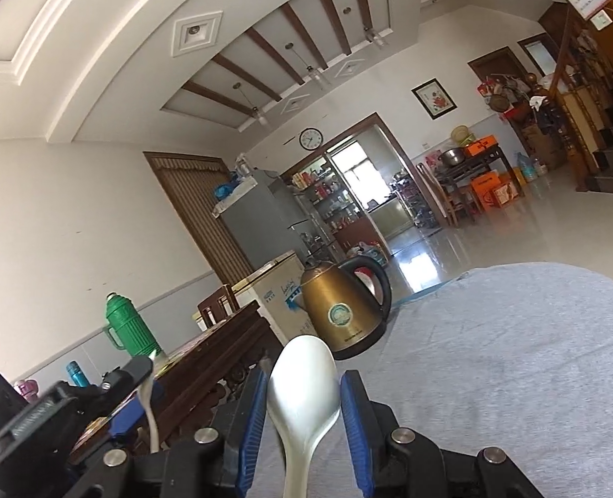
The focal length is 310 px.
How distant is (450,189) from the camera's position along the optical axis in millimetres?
3897

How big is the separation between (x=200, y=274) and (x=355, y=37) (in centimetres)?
336.9

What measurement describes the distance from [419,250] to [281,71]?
2775 mm

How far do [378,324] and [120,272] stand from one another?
177.8 centimetres

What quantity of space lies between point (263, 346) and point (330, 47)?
3613 millimetres

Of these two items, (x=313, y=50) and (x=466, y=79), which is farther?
(x=466, y=79)

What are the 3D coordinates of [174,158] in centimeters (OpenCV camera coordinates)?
(-142.8, -103.6, 307.4)

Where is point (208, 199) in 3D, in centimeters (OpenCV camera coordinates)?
(-106.6, -56.8, 324.3)

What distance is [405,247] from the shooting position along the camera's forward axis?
4.22 metres

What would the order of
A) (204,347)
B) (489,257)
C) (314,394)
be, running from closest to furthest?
(314,394), (204,347), (489,257)

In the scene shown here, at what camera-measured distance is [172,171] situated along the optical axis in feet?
9.56

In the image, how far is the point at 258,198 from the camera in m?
3.04

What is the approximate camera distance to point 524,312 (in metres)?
0.39

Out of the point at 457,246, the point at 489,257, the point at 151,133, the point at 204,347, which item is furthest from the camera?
the point at 457,246

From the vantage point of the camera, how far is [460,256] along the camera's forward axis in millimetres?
2647

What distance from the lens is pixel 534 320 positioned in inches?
13.97

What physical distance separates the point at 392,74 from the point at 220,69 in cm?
265.7

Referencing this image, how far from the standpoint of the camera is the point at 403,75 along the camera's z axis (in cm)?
392.9

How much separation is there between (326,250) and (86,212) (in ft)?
8.35

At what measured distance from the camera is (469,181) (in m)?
3.72

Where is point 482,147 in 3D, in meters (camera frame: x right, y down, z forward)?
(2.162, -1.344, 3.237)

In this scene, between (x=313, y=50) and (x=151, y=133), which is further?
(x=313, y=50)
